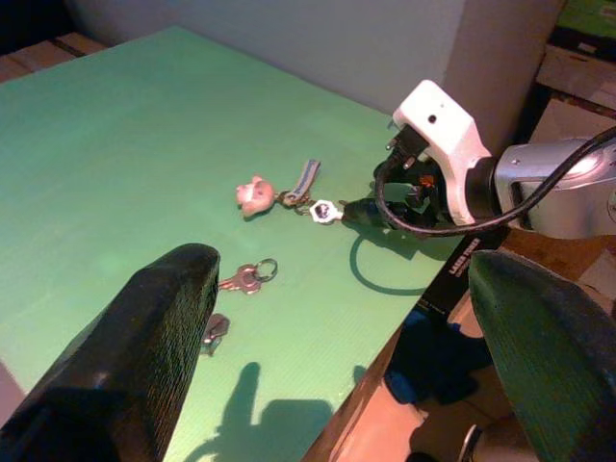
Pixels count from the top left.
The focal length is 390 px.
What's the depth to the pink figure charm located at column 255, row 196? Looks like 36.8 cm.
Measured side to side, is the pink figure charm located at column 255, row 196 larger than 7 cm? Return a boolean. false
